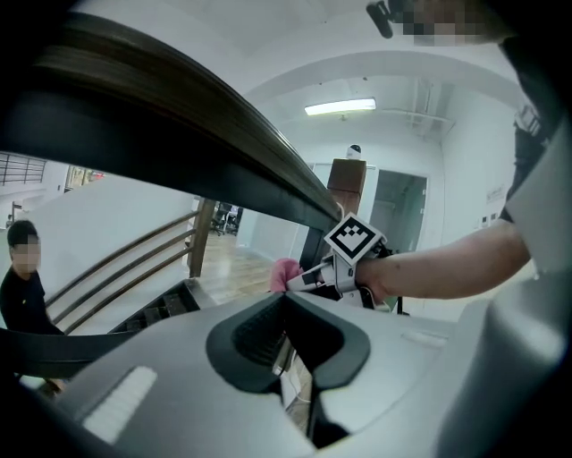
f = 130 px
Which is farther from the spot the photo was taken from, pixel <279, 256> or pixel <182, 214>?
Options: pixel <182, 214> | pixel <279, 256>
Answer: pixel <279, 256>
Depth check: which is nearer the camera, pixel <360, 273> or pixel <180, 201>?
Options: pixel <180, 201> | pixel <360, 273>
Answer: pixel <360, 273>
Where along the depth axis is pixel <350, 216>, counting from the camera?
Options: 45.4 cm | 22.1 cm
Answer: 22.1 cm
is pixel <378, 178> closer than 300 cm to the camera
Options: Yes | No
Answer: Yes
